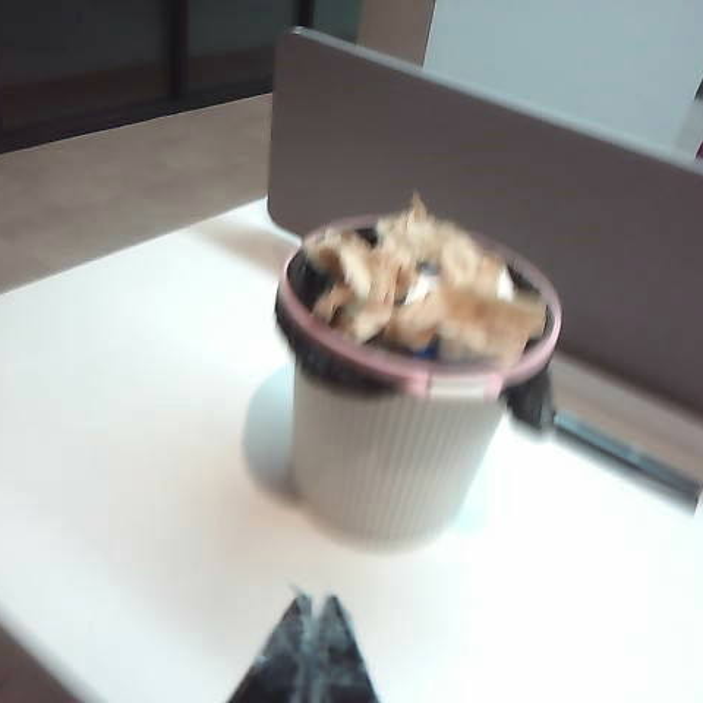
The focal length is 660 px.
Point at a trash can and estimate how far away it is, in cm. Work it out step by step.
Pixel: (393, 431)
Opposite edges: (294, 400), (547, 379)
Apparent size = √((547 - 294)² + (400 - 379)²) = 254 px
True size ≈ 22.3 cm
Depth = focal length × true size / apparent size = 660 × 22.3 / 254 = 57.9 cm
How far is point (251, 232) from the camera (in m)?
1.171
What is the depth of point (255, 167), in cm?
330.4
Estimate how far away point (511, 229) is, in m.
0.890
